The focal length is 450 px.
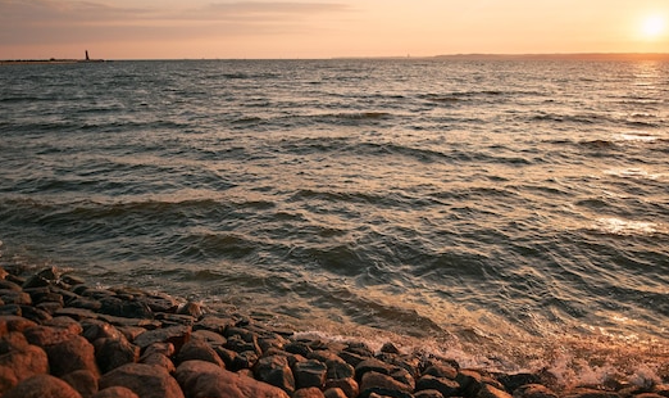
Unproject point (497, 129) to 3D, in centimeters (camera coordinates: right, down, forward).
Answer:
(878, -375, 2376)

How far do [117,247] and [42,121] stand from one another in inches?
830

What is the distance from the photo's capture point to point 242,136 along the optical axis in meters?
21.7

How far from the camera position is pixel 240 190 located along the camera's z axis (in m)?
13.3

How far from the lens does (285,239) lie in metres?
9.88

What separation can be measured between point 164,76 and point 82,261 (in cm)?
7622

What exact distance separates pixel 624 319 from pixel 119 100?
127ft

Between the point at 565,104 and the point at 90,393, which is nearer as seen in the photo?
the point at 90,393

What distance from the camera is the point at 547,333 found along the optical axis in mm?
6512

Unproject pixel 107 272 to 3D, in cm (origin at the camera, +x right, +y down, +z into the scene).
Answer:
(-424, 138, 851)

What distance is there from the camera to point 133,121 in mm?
26002

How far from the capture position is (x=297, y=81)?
6232cm

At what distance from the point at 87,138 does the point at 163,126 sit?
3932 millimetres

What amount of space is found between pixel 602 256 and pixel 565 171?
739 centimetres

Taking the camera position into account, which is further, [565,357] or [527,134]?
[527,134]

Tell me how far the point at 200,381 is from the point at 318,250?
535cm

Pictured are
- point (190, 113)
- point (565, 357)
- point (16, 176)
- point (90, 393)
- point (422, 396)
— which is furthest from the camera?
point (190, 113)

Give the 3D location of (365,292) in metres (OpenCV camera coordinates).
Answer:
(0.55, 1.62, 7.76)

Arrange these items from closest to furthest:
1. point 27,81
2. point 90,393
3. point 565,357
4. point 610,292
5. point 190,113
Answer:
point 90,393, point 565,357, point 610,292, point 190,113, point 27,81

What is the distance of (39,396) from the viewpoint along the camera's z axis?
3.17m

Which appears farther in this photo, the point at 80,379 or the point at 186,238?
the point at 186,238

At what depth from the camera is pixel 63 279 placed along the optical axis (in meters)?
7.79

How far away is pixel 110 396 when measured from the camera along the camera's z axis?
3.32 meters
